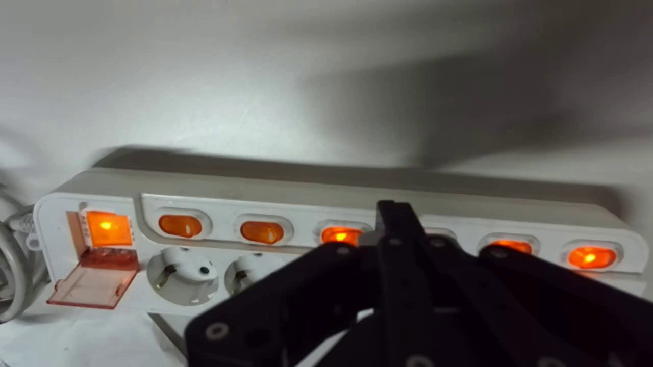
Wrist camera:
(1) Give me the width of the square end switch, please.
Solution: 23 mm
